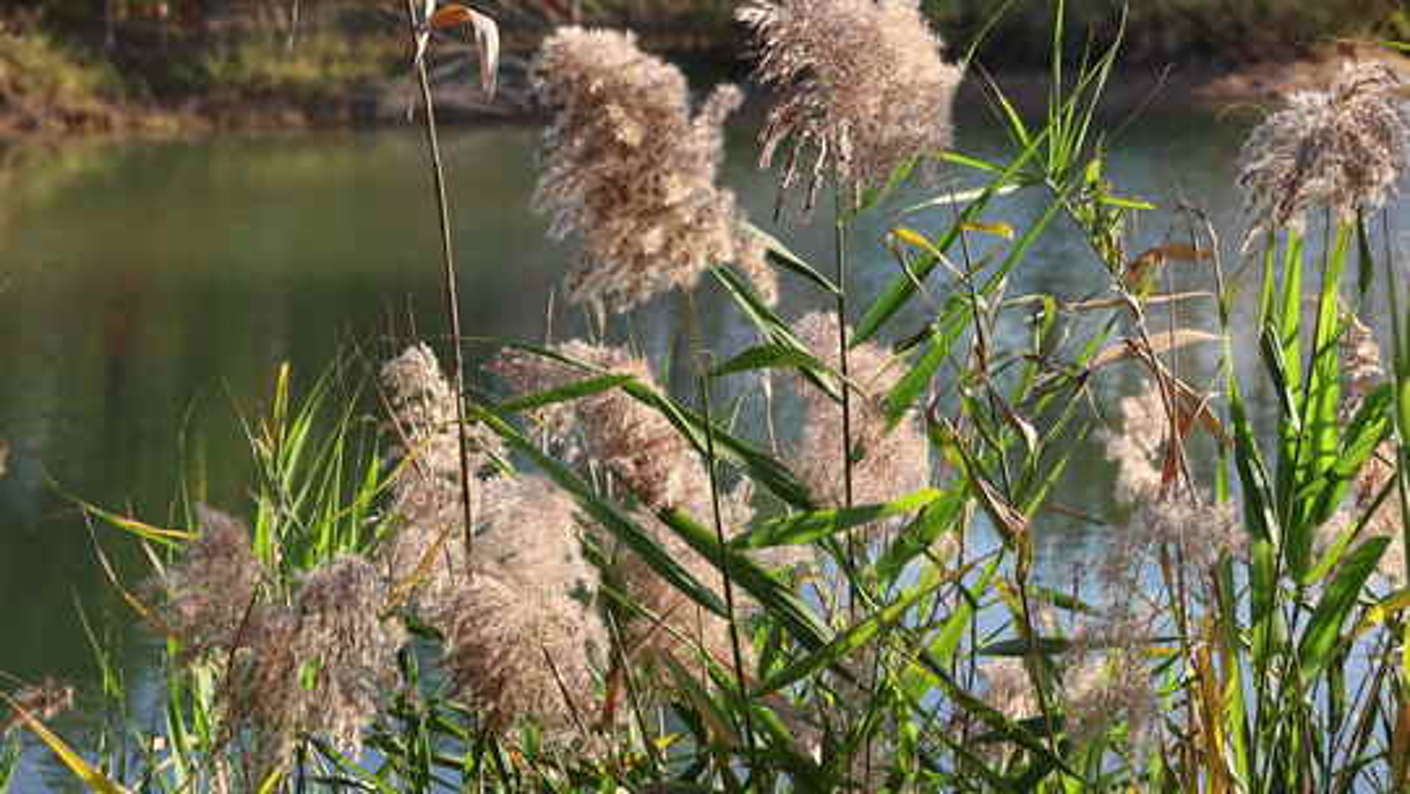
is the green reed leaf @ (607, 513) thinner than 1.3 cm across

nope

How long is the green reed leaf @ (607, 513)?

roughly 34 cm

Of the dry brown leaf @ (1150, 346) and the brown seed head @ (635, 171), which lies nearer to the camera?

the brown seed head

